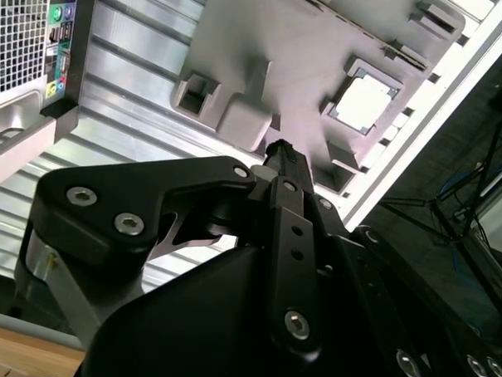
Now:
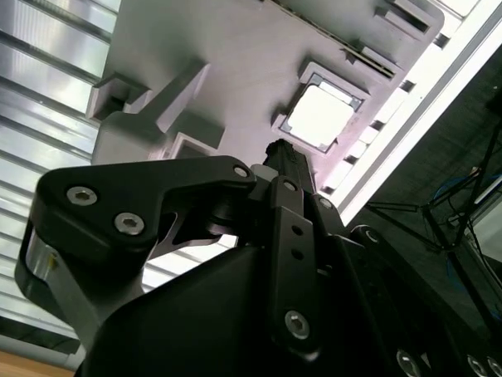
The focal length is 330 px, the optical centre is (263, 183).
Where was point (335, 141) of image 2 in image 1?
[374, 125]
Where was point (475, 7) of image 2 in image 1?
[490, 12]
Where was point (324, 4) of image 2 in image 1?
[368, 12]
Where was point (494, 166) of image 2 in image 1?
[498, 161]
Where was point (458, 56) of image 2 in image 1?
[474, 54]
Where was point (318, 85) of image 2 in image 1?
[362, 77]
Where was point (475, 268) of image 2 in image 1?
[483, 257]
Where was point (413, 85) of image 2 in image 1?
[438, 77]
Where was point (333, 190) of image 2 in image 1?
[368, 169]
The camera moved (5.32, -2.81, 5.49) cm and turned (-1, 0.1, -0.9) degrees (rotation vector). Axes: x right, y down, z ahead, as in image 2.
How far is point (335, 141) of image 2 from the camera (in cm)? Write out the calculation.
Same point in image 1: (374, 125)
Lens distortion: small
With the camera's turn undone = (374, 125) rotated by (1, -0.1, 0.9) degrees = (375, 121)
Disparity in x = 375 − 335 = 40 px
Pixels from centre = 375 − 263 = 112 px
Depth = (focal length × move right − pixels from centre × move ahead) / disparity = (330 × 5.32 − 112 × 5.49) / 40 = (1755.6 − 614.88) / 40 = 1140.72 / 40 = 28.5 cm
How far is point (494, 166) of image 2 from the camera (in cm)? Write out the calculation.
Same point in image 1: (498, 161)
Lens distortion: small
With the camera's turn undone = (498, 161) rotated by (1, -0.1, 0.9) degrees = (498, 159)
Disparity in y = 159 − 166 = -7 px, too small to triangulate
Depth ≈ 122.1 cm
